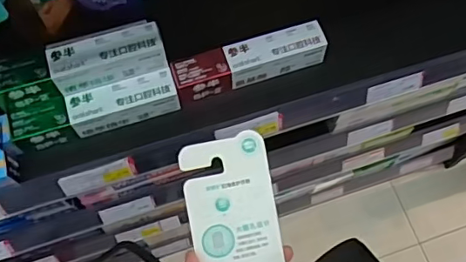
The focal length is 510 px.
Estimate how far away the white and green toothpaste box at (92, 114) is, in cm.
70.7
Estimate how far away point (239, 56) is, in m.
0.719
